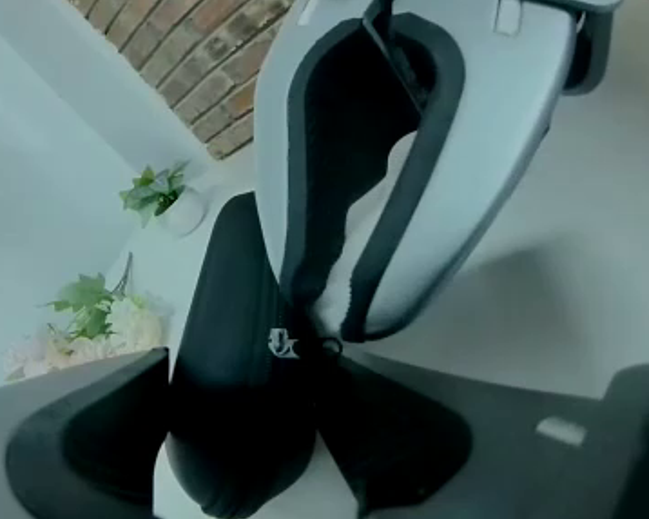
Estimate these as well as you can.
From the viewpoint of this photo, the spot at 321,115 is one hundred millimetres away.
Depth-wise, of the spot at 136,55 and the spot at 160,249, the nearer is the spot at 160,249.
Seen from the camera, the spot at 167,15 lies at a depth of three hundred thirty-four millimetres.
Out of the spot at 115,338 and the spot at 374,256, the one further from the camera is the spot at 115,338.
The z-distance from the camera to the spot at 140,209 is two hundred forty-seven millimetres.
